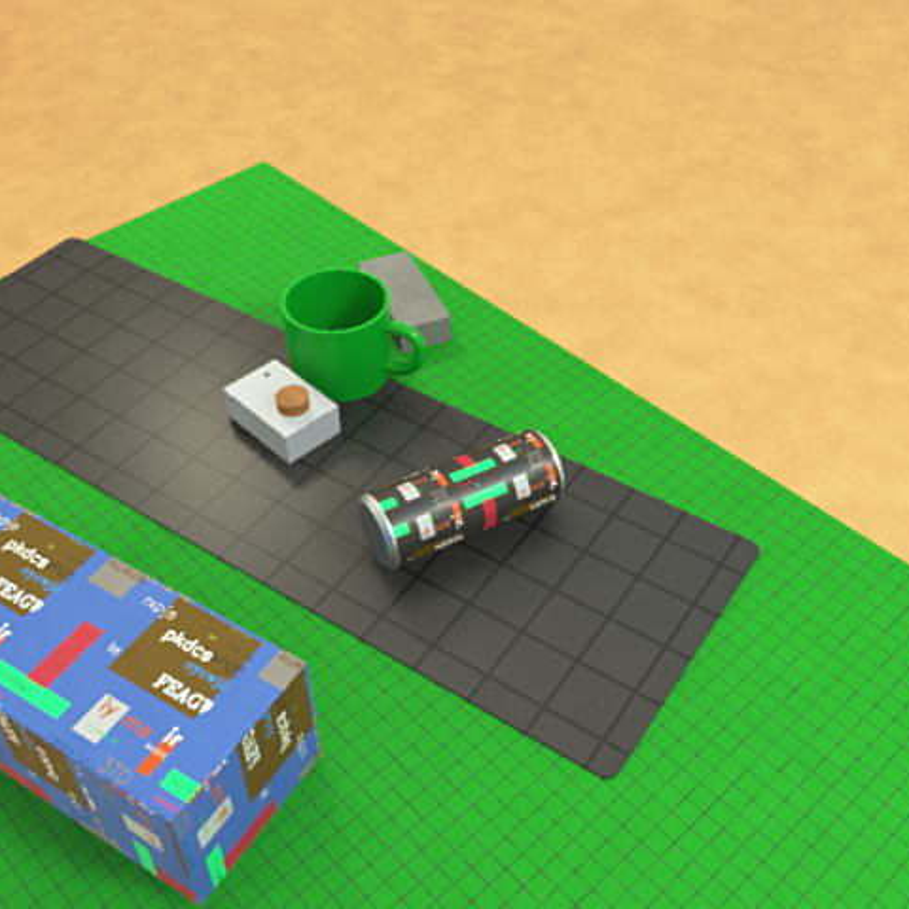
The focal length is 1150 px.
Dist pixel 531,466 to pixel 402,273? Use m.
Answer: 0.273
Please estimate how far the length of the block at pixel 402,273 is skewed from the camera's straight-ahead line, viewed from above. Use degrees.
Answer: 22
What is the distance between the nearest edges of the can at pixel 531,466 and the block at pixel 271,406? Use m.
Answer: 0.089
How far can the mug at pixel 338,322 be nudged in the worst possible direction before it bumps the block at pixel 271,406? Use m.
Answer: 0.008
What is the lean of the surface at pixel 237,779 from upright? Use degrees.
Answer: 0
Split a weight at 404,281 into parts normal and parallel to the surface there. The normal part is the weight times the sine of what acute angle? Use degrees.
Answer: 90
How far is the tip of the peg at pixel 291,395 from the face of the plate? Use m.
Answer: 0.010
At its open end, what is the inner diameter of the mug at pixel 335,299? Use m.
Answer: 0.076
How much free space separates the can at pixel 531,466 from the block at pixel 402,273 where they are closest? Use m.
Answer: 0.158
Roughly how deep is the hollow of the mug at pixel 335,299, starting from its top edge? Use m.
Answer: 0.062
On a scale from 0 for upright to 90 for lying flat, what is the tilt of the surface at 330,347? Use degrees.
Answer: 1
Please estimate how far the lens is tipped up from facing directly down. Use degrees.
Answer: 46
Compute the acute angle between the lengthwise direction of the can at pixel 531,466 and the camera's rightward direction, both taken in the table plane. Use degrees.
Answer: 29
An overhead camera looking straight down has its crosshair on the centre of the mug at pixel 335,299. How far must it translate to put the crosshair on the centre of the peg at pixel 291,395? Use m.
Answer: 0.078
